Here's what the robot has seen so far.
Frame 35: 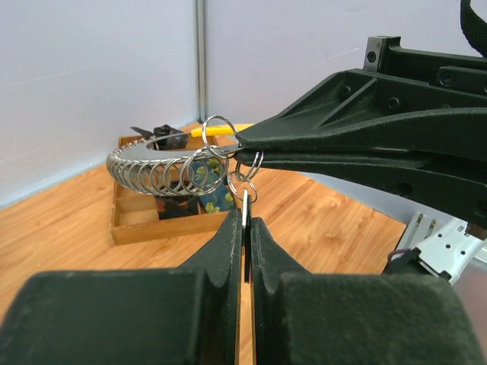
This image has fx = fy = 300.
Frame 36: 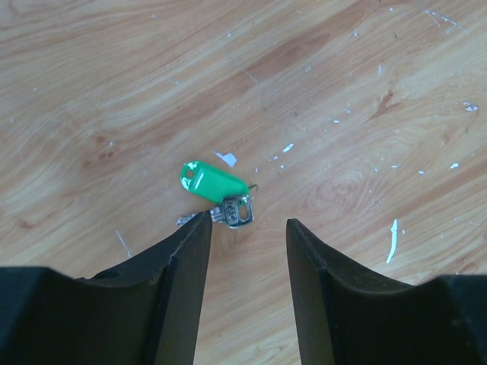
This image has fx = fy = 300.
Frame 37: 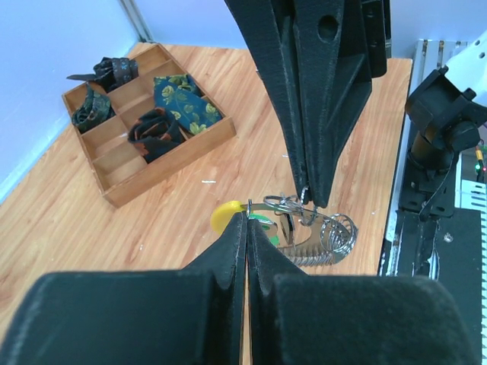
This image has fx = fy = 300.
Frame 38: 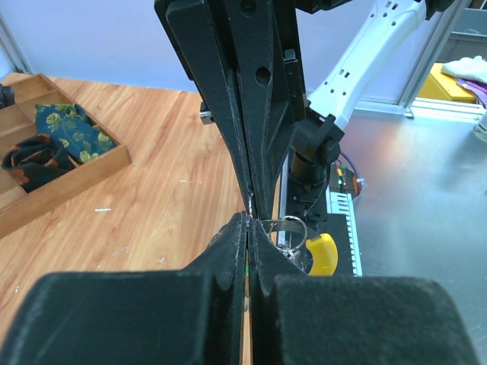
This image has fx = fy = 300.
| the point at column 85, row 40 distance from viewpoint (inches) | 28.7 |
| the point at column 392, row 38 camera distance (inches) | 16.0 |
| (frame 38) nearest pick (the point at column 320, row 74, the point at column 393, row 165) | point at column 393, row 165 |
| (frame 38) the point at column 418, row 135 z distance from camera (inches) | 26.7 |
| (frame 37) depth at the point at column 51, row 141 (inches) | 26.5 |
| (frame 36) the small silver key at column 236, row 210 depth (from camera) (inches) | 8.1 |
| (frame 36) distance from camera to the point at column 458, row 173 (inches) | 8.6 |
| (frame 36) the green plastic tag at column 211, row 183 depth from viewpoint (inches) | 8.0 |
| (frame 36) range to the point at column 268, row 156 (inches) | 8.1 |
